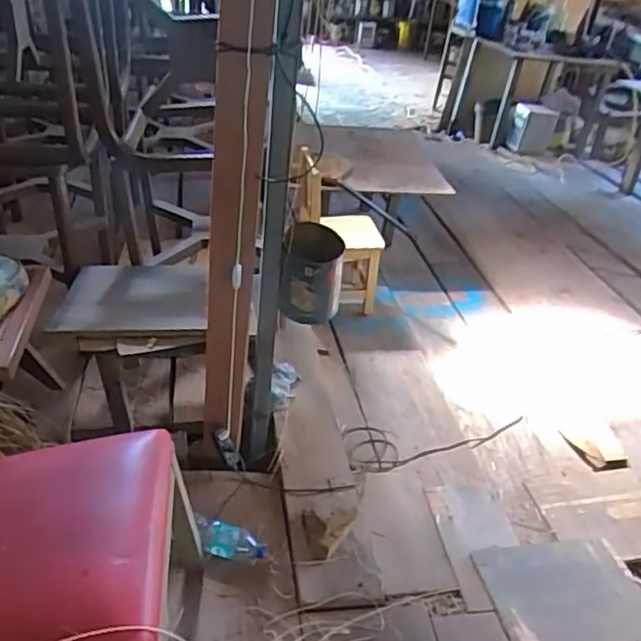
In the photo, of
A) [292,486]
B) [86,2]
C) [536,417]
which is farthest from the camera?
[86,2]

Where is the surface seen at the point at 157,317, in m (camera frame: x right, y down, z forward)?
(-0.444, -0.008, 1.665)

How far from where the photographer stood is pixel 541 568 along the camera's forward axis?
1525 millimetres

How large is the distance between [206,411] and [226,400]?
8.3 centimetres

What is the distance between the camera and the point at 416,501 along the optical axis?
1689 mm

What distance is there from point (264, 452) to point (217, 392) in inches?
9.09

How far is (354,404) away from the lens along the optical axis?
200.5cm

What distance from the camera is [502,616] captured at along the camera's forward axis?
1.42m

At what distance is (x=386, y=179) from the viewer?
2578mm

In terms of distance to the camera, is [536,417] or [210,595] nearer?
[210,595]

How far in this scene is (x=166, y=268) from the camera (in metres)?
1.86

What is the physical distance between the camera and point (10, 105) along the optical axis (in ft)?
7.09

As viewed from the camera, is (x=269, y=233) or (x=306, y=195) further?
(x=306, y=195)

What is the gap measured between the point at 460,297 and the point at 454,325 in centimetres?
30.0

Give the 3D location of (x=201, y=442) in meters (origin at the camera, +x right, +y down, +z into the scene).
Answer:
(-0.361, 0.371, 1.848)

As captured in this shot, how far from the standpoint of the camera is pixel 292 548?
1.49 m

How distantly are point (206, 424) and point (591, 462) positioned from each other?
3.830ft

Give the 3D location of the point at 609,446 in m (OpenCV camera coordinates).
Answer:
(0.900, 0.395, 1.958)

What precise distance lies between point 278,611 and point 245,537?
187 millimetres

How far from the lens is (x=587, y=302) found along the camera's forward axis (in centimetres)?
261.6

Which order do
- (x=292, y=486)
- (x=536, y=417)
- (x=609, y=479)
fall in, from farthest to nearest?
1. (x=536, y=417)
2. (x=609, y=479)
3. (x=292, y=486)

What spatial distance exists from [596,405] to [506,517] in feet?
2.15

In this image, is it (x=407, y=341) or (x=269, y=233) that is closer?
(x=269, y=233)
